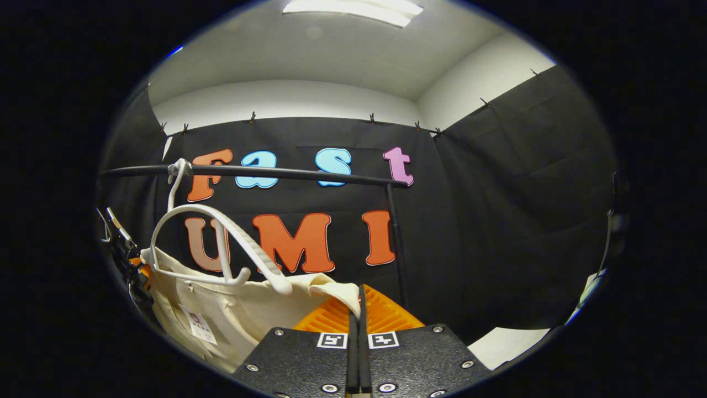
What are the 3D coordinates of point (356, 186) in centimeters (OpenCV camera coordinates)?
(1.0, -10.2, 94.7)

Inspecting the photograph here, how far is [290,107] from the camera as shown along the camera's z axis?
1.45 meters

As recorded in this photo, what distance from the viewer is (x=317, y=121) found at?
38.70 inches

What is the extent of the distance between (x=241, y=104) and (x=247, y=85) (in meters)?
0.35

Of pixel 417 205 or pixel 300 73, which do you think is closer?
pixel 417 205

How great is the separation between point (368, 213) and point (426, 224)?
1.166 ft

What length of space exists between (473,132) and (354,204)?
1.02 meters

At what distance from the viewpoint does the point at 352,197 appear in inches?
36.23

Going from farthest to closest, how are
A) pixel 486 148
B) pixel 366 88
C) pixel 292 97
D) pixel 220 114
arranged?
pixel 366 88 > pixel 292 97 > pixel 220 114 > pixel 486 148

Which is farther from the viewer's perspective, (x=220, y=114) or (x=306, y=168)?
(x=220, y=114)

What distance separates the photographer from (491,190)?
0.84 meters

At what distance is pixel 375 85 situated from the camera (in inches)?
71.18

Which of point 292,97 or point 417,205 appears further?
point 292,97

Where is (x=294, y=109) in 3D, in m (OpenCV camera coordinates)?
(-0.598, -1.056, 1.460)

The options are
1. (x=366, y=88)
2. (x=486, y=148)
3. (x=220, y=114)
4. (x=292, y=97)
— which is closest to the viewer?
(x=486, y=148)

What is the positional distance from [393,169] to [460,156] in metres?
0.55

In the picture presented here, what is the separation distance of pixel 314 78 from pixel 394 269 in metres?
2.39

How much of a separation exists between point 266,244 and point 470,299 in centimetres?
124.9

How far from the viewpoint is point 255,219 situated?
0.75 meters

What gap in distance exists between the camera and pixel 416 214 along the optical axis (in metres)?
0.96

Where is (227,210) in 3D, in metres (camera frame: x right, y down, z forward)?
(-0.642, 0.041, 0.722)

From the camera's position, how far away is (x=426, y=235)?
3.098 ft

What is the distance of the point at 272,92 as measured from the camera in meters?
1.40
